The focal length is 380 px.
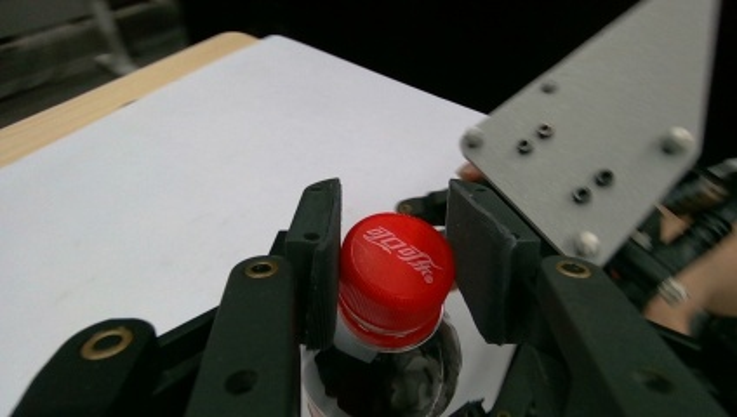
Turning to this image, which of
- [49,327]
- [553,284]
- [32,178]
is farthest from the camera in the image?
[32,178]

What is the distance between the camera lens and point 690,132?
97mm

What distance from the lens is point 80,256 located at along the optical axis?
0.32 m

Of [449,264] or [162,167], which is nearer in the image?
[449,264]

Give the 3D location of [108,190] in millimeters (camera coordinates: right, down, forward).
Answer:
(-254, -18, 366)

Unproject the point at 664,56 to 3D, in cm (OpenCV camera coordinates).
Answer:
(8.3, -4.3, 10.4)

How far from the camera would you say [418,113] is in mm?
501

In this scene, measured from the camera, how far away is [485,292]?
86 mm

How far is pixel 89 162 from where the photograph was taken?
387 mm

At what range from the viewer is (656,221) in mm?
132

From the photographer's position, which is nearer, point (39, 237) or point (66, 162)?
point (39, 237)

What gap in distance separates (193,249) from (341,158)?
182 mm

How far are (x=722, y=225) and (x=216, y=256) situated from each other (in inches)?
12.83

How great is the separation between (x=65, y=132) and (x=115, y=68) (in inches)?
52.29

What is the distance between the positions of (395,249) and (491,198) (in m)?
0.03

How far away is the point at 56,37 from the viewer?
1.58m

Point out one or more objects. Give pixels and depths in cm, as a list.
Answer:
- red cap (395, 277): 8.6 cm

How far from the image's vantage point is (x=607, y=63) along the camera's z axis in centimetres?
11.1
